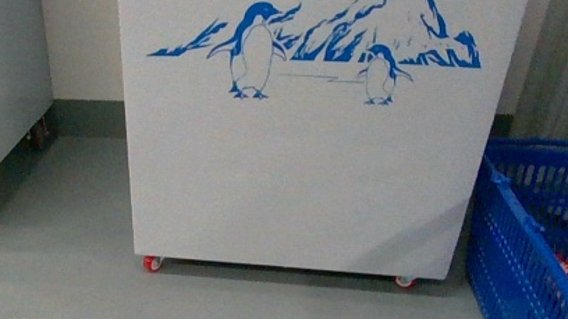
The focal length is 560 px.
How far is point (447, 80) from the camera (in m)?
0.708
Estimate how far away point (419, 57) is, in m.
0.698
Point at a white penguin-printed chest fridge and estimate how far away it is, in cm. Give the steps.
Location: (320, 32)
Endpoints: (124, 83), (501, 83)
Size in pixels = 501 - 124 = 377 px
Actual size ≈ 49.5 cm
Depth = focal length · actual size / size in pixels = 560 · 49.5 / 377 = 73.5 cm
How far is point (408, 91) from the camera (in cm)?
72.3
